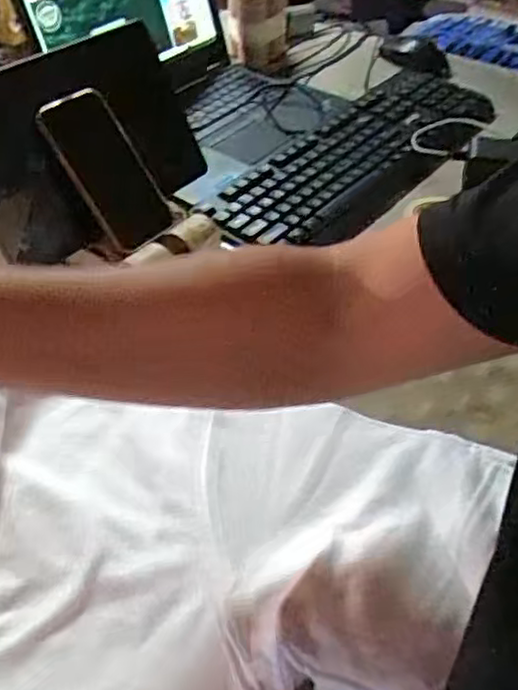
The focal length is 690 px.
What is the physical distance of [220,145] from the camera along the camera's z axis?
32.19 inches

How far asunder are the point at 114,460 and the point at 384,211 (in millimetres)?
408

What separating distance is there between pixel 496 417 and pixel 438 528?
0.13 metres

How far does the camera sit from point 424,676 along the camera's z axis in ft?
1.14

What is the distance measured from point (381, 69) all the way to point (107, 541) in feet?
2.49

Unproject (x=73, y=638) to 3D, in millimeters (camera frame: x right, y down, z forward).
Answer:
(-104, 164, 390)

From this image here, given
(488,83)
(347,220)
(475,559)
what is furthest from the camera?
(488,83)

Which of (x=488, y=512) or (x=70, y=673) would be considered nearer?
(x=70, y=673)

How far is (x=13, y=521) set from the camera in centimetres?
43.6

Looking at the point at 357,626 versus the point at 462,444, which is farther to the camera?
the point at 462,444

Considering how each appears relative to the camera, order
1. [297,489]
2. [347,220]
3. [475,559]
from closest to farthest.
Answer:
1. [475,559]
2. [297,489]
3. [347,220]

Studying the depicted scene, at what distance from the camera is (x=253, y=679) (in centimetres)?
35.4

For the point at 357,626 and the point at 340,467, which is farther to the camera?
the point at 340,467

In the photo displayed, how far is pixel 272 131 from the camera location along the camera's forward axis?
0.84 meters

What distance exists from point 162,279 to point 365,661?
21.7 centimetres

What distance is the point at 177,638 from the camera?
38.6 cm

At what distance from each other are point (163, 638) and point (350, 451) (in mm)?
175

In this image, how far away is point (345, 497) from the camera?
1.493 feet

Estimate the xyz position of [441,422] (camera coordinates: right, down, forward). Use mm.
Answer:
(138, 59, 532)

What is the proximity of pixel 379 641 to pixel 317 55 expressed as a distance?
0.88m

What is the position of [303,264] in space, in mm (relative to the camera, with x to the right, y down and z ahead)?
(23, -42, 362)

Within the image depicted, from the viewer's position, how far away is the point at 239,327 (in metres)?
0.35

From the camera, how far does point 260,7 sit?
3.125ft
